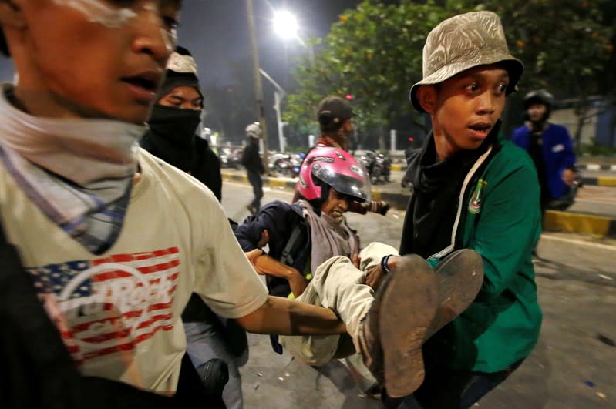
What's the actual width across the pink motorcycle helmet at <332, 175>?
Probably around 0.26 m.

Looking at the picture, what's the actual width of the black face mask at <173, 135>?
About 0.20 m.

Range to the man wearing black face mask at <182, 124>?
It's 1.54 m away.

